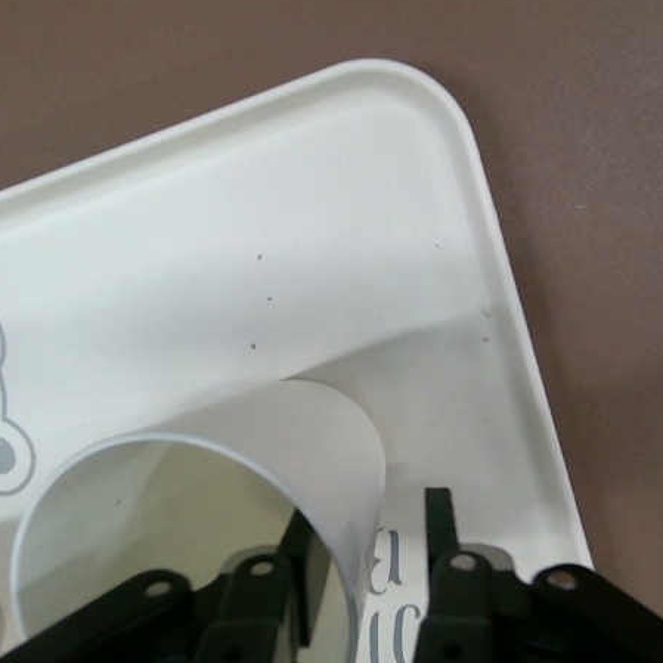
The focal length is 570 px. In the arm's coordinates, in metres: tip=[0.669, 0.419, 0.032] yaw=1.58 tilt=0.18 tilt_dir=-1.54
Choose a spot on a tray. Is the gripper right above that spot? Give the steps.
Tray: pixel (306, 231)
Where the gripper would land: (374, 518)
Gap right in the image ≈ -0.028 m
Gap up in the image ≈ 0.082 m
Image right, in the arm's axes = (cos(yaw), sin(yaw)) = (cos(1.58), sin(1.58)) = (-0.009, 1.000)
Image up, in the arm's axes = (-sin(yaw), cos(yaw)) = (-1.000, -0.009)
Move = gap right × image right + gap up × image up = -0.028 × (-0.009, 1.000) + 0.082 × (-1.000, -0.009) = (-0.082, -0.029) m
Target = tip + move = (0.669, 0.419) + (-0.082, -0.029) = (0.587, 0.390) m
Distance to move = √((-0.082)² + (-0.029)²) = 0.087 m
Lined up (within 0.02 m)? 0.087 ≥ 0.02, so no
